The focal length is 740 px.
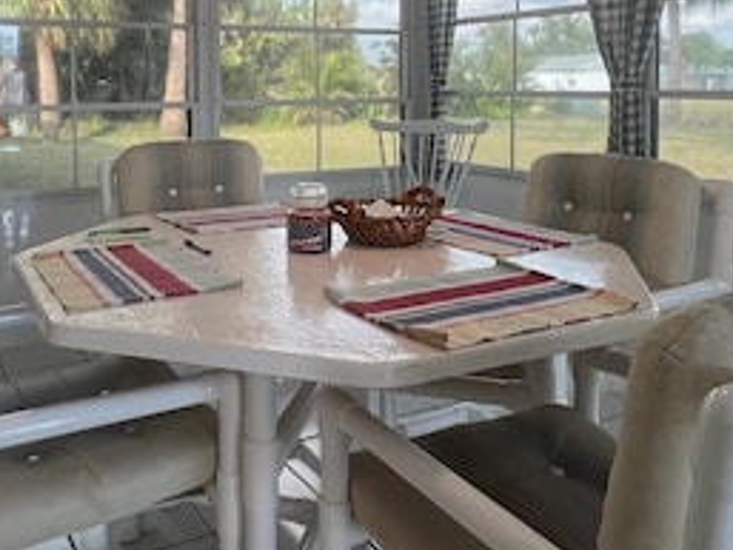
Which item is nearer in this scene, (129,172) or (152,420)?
(152,420)

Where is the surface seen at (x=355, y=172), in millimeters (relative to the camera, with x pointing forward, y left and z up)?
(4087, 83, 584)

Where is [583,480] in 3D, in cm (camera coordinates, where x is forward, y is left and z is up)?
(139, -34, -31)

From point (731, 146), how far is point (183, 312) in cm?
254

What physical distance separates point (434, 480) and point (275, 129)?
295cm

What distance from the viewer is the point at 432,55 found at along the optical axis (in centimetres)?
406

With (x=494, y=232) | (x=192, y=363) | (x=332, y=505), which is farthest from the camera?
(x=494, y=232)

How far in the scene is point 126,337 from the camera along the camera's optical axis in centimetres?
108

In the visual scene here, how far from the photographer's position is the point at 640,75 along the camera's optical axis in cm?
309

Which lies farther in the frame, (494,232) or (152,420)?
(494,232)

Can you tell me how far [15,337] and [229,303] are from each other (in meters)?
2.36

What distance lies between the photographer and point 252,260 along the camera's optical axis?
5.10ft

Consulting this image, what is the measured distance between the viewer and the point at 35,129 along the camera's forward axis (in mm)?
3020

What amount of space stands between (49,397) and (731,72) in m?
2.70

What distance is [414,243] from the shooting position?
1753 mm

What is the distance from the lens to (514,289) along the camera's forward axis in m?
1.40

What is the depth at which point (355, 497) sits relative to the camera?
51.5 inches

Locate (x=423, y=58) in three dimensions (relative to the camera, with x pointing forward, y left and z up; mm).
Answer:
(4142, -309, 1242)

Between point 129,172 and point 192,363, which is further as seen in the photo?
point 129,172

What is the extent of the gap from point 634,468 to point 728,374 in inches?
5.3

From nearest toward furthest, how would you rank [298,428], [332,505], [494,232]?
[332,505]
[298,428]
[494,232]

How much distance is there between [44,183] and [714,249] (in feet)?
8.30

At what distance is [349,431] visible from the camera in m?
1.20
